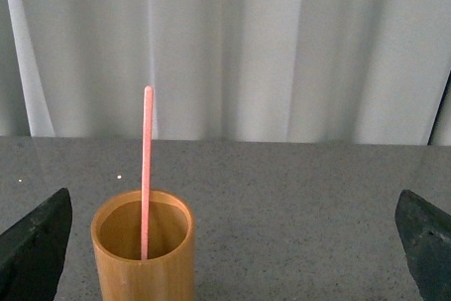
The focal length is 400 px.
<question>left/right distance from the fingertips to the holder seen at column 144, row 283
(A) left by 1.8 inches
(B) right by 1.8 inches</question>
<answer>(A) left by 1.8 inches</answer>
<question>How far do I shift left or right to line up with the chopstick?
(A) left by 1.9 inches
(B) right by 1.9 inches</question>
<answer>(A) left by 1.9 inches</answer>
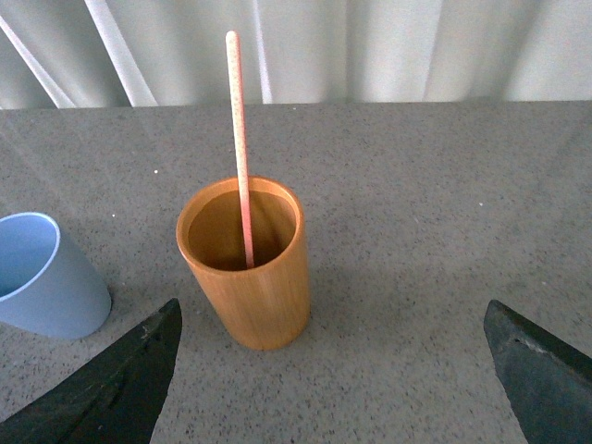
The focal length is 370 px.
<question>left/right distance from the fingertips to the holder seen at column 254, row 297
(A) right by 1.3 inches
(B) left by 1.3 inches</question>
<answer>(B) left by 1.3 inches</answer>
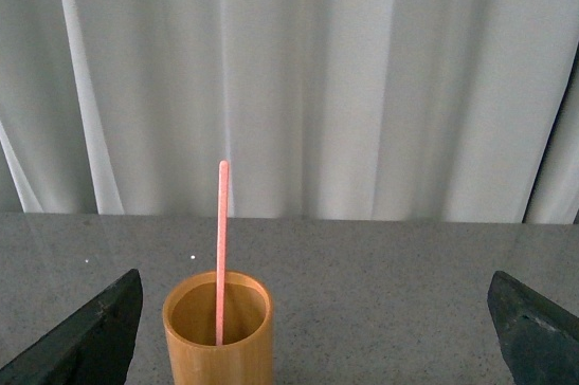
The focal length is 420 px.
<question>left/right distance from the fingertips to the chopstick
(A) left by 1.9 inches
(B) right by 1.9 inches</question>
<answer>(A) left by 1.9 inches</answer>
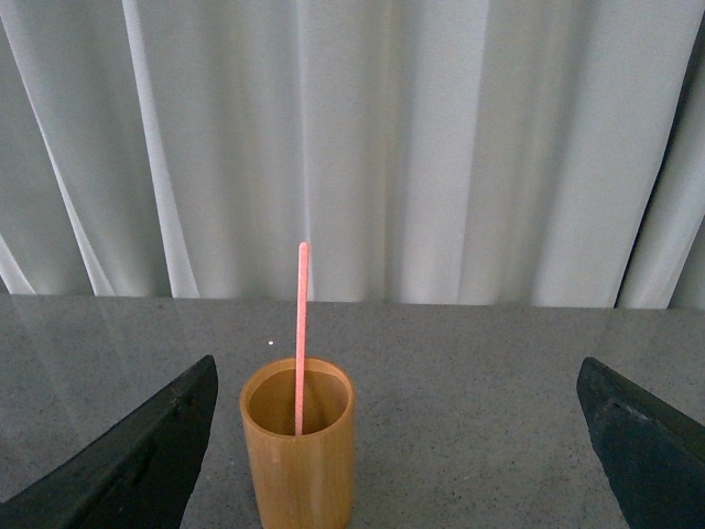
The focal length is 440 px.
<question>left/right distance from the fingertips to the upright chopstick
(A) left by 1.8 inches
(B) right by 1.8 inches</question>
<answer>(A) left by 1.8 inches</answer>
